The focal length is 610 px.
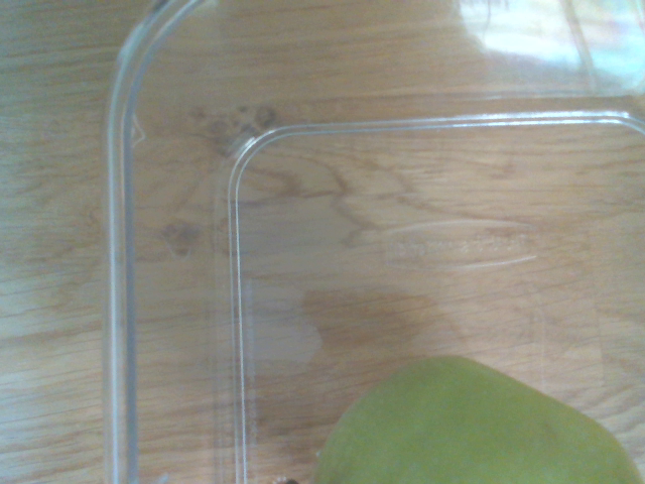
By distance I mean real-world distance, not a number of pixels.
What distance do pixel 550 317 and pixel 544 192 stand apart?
1.85 inches

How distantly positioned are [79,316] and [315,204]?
0.304 ft

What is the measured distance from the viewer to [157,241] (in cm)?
22.3

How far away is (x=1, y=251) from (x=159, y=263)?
0.175ft

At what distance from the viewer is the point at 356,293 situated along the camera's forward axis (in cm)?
22.5

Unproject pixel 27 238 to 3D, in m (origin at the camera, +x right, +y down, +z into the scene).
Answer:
(-0.103, 0.001, 0.215)

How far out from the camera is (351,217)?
22.8 cm

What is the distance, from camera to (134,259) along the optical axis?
8.68 inches

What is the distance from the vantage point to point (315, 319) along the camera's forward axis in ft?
0.734

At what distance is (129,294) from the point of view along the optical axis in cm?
21.8

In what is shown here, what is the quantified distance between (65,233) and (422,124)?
136 mm

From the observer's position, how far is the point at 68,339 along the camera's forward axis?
0.214 metres

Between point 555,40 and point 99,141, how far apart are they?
177 millimetres

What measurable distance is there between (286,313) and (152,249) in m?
0.054

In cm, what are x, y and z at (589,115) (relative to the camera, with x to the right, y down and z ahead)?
(10.1, -4.6, 23.5)

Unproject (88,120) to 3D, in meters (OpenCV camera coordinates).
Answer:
(-0.084, -0.042, 0.221)

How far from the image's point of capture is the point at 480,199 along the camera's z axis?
232 mm

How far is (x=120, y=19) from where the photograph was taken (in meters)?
0.224
